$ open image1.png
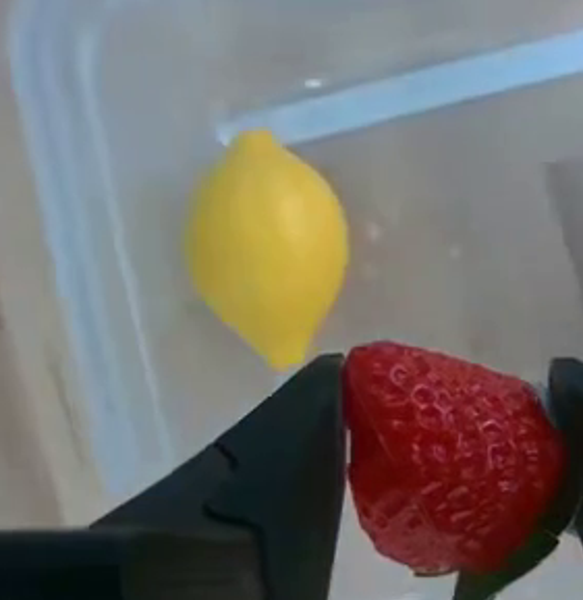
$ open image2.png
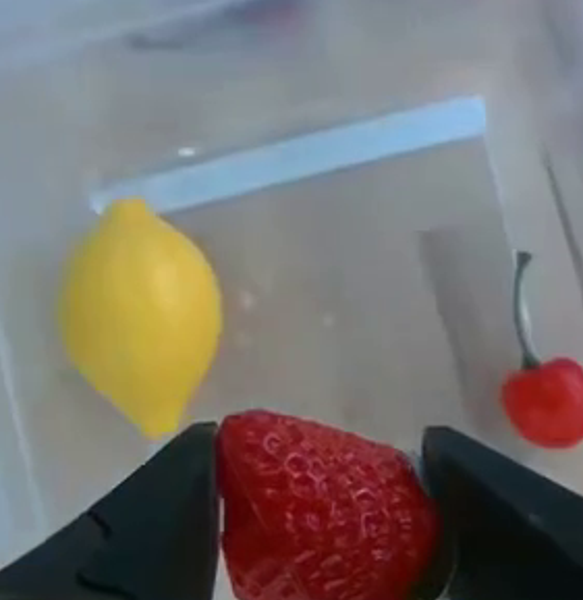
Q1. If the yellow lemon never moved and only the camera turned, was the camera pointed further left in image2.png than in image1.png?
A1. No

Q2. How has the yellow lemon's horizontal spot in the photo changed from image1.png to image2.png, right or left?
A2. Left

